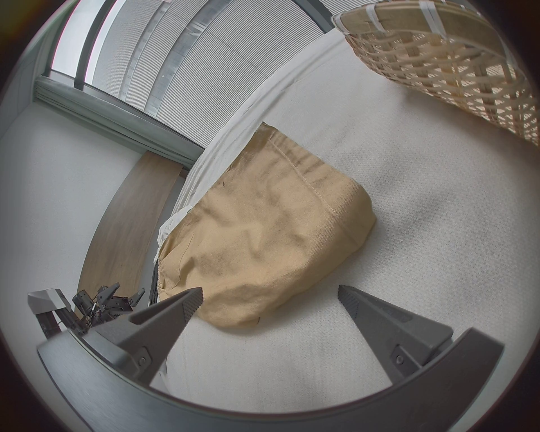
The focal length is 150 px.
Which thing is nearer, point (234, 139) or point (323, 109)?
point (323, 109)

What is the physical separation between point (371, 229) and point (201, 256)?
0.19 meters

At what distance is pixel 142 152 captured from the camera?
100.0cm

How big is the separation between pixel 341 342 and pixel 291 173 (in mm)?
140

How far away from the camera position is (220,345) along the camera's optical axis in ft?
0.44

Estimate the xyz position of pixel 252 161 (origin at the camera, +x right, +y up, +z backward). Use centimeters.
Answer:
(-2.7, 9.0, -23.1)

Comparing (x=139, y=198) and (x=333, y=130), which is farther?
(x=139, y=198)

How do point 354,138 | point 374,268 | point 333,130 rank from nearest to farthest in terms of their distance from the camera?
point 374,268, point 354,138, point 333,130

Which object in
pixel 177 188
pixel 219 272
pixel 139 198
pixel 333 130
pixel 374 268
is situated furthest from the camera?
pixel 177 188

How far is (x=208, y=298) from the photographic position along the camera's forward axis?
0.439ft

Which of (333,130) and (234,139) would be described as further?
(234,139)

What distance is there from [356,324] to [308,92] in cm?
31.6

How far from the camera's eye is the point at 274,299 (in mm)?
93

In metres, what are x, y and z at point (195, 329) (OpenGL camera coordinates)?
(-0.126, -0.192, -0.192)

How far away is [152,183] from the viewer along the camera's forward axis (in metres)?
0.96

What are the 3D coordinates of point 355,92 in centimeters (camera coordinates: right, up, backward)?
(10.1, 14.5, -12.3)

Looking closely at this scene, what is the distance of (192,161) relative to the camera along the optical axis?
3.932 feet

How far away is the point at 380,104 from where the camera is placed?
94mm

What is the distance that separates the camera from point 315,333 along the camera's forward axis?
76 millimetres

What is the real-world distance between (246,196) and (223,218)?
52mm

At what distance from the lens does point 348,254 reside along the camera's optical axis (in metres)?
0.08

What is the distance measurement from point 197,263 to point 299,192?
0.546ft

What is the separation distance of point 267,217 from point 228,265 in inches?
2.58
